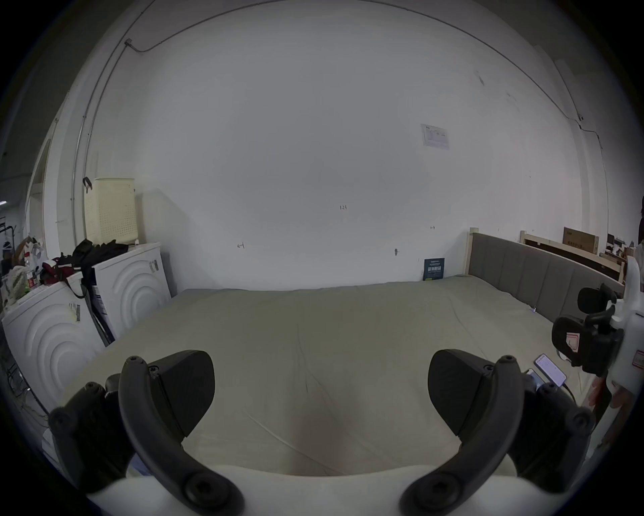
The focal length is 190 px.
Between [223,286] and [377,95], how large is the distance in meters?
1.647

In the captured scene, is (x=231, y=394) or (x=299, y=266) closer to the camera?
(x=231, y=394)

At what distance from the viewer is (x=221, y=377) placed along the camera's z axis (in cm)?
44.8

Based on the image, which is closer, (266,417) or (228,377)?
(266,417)

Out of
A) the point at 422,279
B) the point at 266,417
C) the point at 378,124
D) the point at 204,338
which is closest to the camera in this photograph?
the point at 266,417

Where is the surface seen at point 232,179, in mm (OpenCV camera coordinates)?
(-558, -489, 1034)

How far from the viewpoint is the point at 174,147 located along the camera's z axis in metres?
0.945

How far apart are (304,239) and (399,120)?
3.292ft

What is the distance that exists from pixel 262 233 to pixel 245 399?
91.6 cm

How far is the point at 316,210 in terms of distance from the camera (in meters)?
1.096

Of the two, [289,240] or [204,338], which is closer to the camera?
[204,338]

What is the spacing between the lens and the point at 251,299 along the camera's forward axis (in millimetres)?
965

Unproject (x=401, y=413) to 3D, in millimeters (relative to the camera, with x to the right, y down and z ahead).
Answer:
(189, 369, 334)

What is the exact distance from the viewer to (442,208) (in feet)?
3.619

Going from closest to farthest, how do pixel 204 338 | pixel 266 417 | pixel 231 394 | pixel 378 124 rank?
pixel 266 417
pixel 231 394
pixel 204 338
pixel 378 124

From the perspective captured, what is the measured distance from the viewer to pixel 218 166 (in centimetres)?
100.8

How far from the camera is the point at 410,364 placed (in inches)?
19.22

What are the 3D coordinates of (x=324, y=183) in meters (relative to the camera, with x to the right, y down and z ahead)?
(0.013, -0.440, 1.060)

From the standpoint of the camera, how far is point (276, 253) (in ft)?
3.778

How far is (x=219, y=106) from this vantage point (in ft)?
2.935

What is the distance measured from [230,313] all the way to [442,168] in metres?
1.538

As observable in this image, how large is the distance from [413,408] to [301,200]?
108.2 cm

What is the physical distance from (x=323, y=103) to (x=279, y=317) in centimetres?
124.1
